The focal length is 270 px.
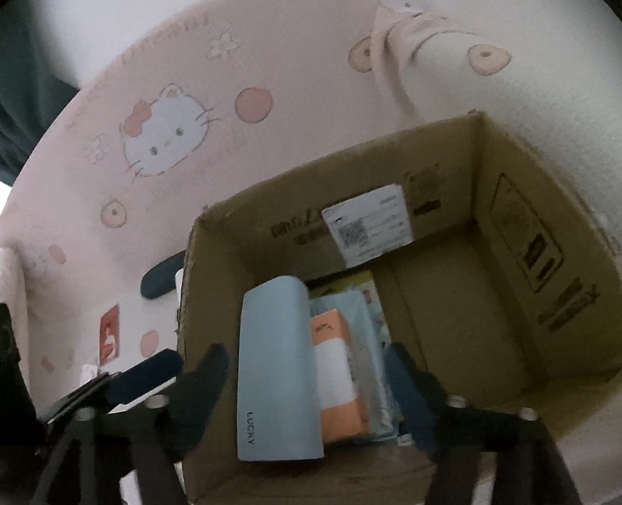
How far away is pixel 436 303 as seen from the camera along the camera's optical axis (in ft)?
0.967

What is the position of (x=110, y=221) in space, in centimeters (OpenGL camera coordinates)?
(-42.3, 7.6, -45.7)

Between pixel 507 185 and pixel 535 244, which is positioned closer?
pixel 535 244

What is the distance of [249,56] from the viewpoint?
0.357m

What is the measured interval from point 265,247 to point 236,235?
3.2 centimetres

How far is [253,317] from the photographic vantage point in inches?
8.78

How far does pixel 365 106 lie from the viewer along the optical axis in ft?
1.384

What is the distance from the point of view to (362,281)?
0.336 meters

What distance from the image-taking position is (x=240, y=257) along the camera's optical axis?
0.276 metres

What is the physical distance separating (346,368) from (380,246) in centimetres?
14.2

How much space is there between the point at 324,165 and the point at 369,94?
293 millimetres

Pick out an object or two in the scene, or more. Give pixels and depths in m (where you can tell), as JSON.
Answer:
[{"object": "dark curtain", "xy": [4, 109]}, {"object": "cloth-covered round table", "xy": [136, 109], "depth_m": 0.360}, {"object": "open cardboard box", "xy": [522, 250], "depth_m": 0.187}]

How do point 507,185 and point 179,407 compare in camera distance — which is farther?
point 507,185

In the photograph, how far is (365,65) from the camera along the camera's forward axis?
15.09 inches

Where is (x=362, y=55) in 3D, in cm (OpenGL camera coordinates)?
(9.0, 34.5, -37.4)

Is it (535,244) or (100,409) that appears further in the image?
(535,244)

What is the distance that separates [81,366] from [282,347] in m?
0.674

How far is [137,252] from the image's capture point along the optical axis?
1.636 ft
